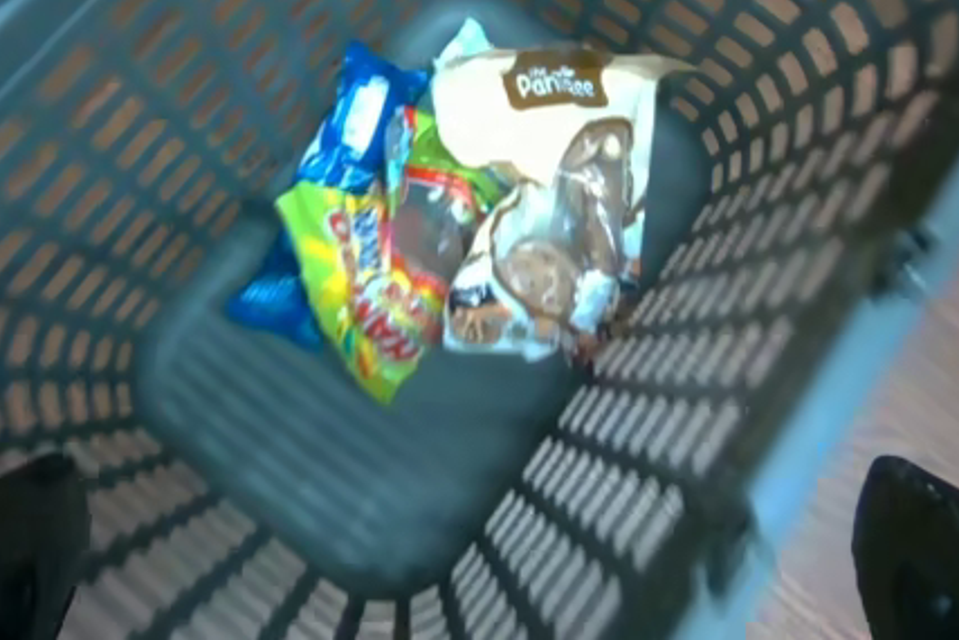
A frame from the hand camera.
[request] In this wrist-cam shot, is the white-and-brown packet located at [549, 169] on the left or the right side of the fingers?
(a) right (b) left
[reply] a
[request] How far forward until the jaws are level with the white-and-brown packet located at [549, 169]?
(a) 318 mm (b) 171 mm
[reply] a
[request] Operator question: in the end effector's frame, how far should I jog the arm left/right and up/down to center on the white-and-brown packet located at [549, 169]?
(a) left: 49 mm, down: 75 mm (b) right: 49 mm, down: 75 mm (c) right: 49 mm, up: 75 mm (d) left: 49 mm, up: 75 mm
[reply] b
